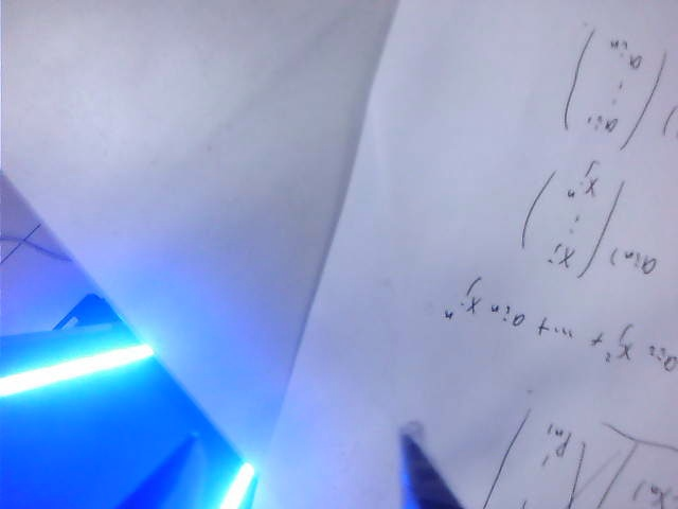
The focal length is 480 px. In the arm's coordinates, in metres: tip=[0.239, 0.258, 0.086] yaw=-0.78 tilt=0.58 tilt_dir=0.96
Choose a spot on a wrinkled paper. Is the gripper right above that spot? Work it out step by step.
Wrinkled paper: pixel (498, 244)
Going straight down, the gripper lands at: (338, 375)
Error right in the image ≈ 0.048 m
Error up in the image ≈ 0.041 m
Image right, in the arm's axes = (cos(yaw), sin(yaw)) = (cos(-0.78), sin(-0.78)) = (0.711, -0.703)
Image up, in the arm's axes = (-sin(yaw), cos(yaw)) = (0.703, 0.711)
Move = error right × image right + error up × image up = 0.048 × (0.711, -0.703) + 0.041 × (0.703, 0.711) = (0.063, -0.005) m
Target = tip + move = (0.239, 0.258) + (0.063, -0.005) = (0.302, 0.253) m
Distance to move = √(0.063² + (-0.005)²) = 0.063 m
Lined up (within 0.02 m)? 0.063 ≥ 0.02, so no
